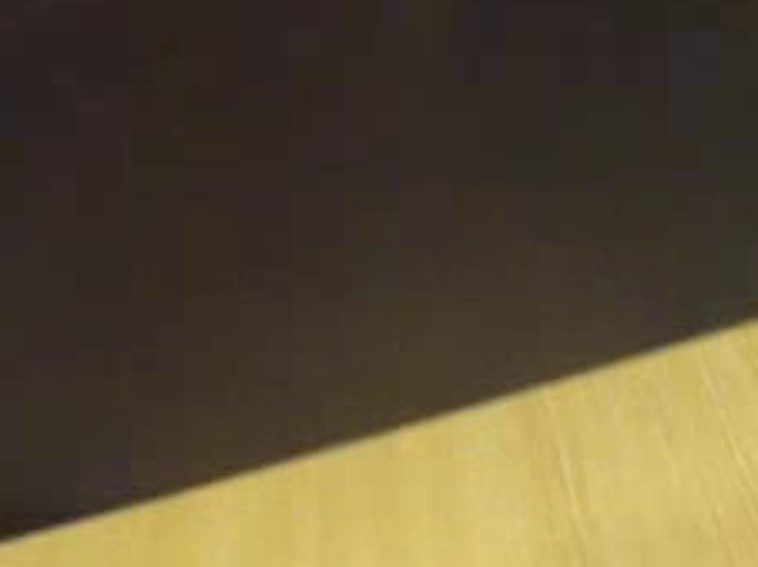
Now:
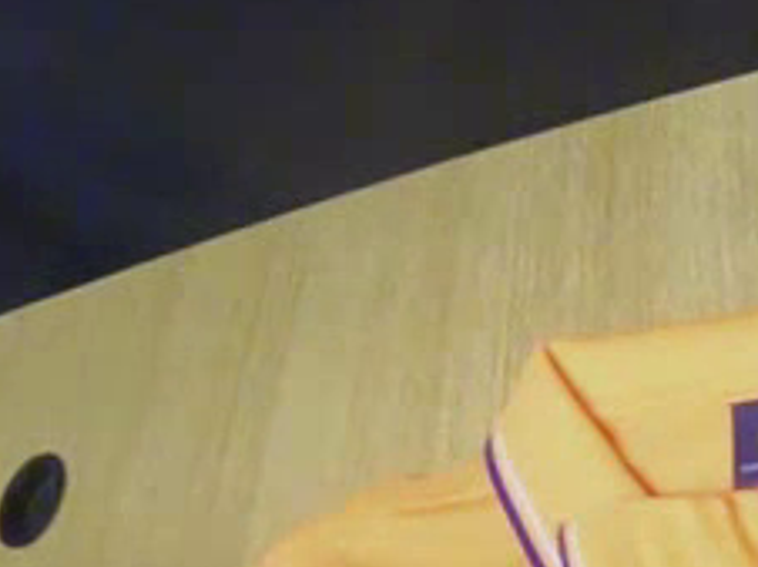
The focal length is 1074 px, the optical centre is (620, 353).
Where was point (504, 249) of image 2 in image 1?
out of view
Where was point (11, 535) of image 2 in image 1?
out of view
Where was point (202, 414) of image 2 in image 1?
out of view
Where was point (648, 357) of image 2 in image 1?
out of view
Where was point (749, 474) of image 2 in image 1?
out of view
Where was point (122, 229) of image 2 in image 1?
out of view
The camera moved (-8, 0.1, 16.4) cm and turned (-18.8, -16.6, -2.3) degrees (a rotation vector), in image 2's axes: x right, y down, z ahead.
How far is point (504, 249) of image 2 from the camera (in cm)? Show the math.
In image 1: out of view, so can't triangulate
Depth ≈ 41.3 cm
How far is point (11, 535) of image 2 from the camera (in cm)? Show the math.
In image 1: out of view, so can't triangulate
Depth ≈ 44.9 cm
